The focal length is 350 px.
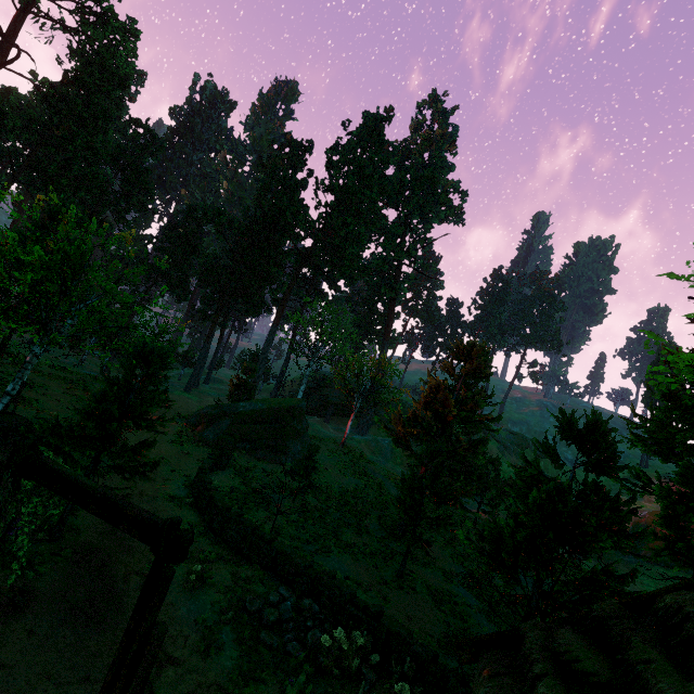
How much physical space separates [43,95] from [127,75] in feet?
27.3

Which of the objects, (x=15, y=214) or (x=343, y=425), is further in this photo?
(x=343, y=425)

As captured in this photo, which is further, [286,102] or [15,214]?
[286,102]

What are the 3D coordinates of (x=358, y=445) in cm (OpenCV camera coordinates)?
(135, 1160, 4100)

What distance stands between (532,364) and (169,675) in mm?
80573

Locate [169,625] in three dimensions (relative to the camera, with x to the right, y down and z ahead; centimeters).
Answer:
(-429, 673, 839)

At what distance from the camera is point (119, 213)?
42.3 m

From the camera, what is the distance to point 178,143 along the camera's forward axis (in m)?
74.4

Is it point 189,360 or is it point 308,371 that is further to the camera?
point 189,360

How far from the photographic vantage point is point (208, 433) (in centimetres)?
2648

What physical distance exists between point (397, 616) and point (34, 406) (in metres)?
22.0

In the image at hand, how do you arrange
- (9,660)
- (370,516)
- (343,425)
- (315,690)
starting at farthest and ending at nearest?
(343,425), (370,516), (315,690), (9,660)

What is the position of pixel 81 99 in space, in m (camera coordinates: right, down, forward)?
(-26.58, -24.84, 34.78)

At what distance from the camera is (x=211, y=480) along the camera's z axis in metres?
17.6

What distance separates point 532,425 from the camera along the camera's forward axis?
7712 cm

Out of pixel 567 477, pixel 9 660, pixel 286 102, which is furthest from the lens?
pixel 286 102

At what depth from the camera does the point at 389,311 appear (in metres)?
49.4

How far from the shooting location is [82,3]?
31781 mm

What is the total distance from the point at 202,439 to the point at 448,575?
18813 mm

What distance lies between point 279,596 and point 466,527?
904 inches

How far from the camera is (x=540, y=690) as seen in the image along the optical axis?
3928 mm

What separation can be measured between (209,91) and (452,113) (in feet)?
186

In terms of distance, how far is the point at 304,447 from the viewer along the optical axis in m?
29.6
